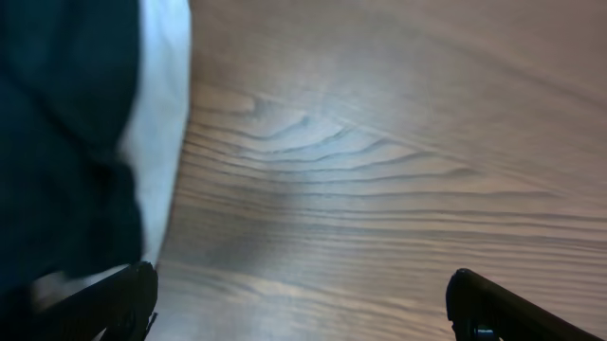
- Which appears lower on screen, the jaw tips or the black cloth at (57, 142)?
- The jaw tips.
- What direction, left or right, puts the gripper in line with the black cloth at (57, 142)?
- Left.
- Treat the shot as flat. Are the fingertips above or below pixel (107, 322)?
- Above.
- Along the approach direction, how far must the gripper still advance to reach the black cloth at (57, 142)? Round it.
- About 3 in.
